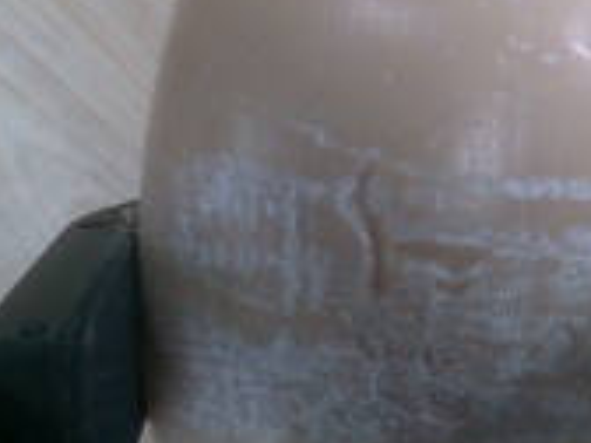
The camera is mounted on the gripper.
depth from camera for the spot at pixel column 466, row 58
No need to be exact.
I'd say 6 centimeters.
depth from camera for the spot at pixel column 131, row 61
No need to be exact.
I'd say 15 centimeters.
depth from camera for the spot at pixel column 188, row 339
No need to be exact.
I'd say 8 centimeters.
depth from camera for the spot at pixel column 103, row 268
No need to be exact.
I'd say 8 centimeters.
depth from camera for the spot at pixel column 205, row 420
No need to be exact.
I'd say 8 centimeters.
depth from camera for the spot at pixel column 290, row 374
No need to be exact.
I'd say 7 centimeters.
